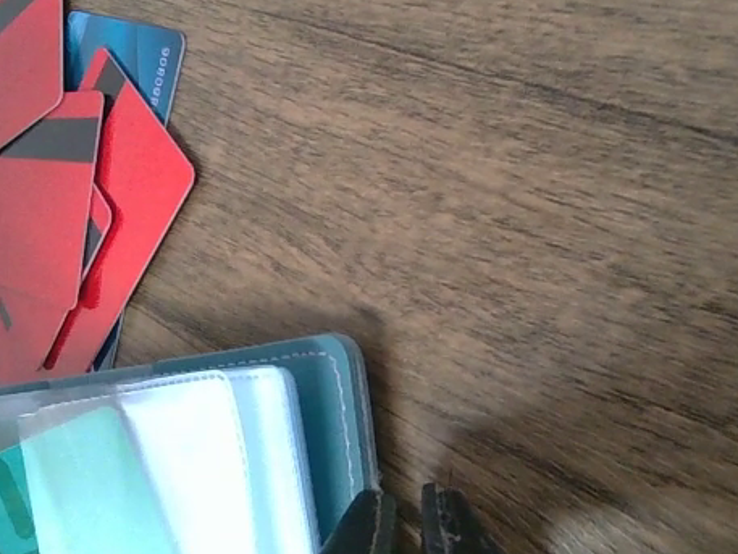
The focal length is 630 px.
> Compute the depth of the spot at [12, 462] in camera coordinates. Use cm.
~12.7 centimeters
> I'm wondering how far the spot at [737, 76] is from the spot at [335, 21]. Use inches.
~2.7 inches
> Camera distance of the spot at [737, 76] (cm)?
~7.5 centimeters
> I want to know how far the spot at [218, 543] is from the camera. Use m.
~0.110 meters
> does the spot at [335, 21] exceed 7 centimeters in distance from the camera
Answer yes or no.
Yes
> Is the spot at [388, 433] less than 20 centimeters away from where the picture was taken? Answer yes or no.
Yes
